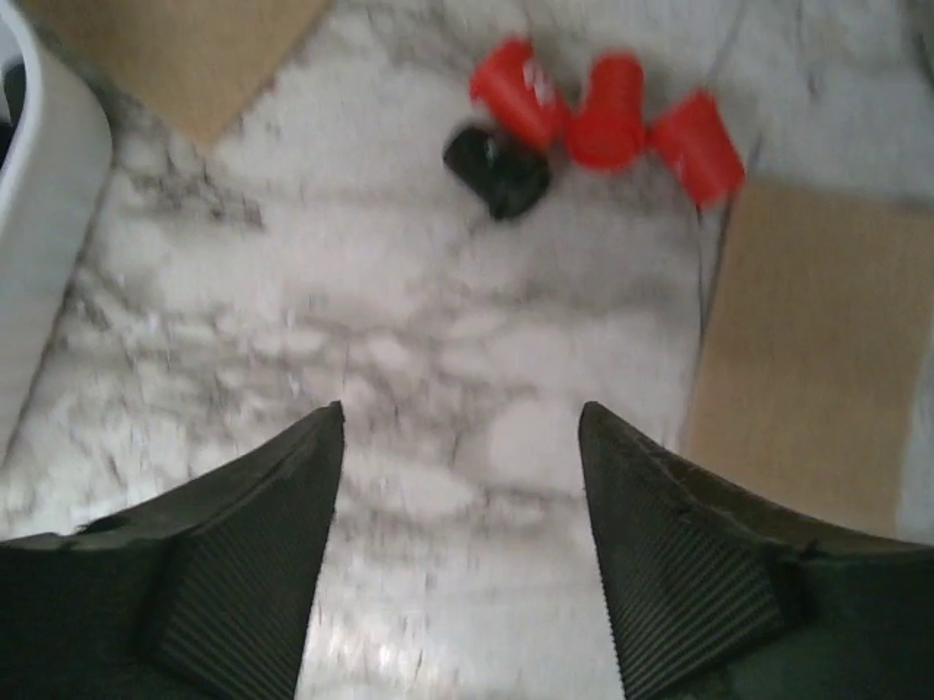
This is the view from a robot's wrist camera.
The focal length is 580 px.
Using the camera axes x right, y down, z forward, what are the x, y, z coordinates of the matte black capsule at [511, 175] in cm?
(1.7, -7.5, 24.2)

